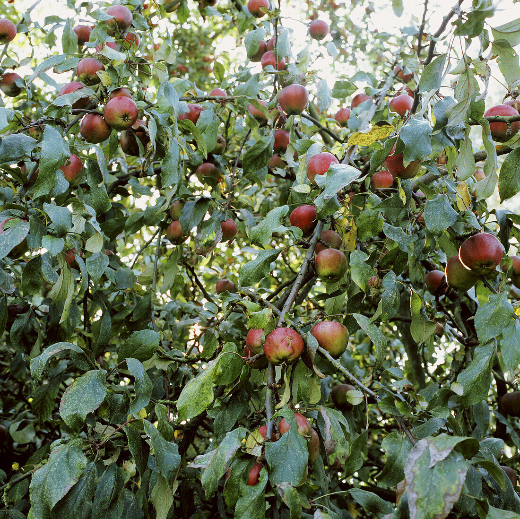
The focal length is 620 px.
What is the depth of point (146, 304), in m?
1.274
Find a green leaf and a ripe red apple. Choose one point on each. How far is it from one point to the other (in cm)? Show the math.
Green leaf: at (163, 453), depth ≈ 84.8 cm
Ripe red apple: at (481, 254), depth ≈ 95.8 cm
Offset in the image plane ≈ 55.1 cm
Depth offset = 95.8 - 84.8 = 11.0 cm
Distance = √(offset in the image plane² + depth offset²) = √(55.1² + 11.0²) = 56.2 cm
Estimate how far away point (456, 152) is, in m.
0.985
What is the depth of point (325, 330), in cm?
89.0
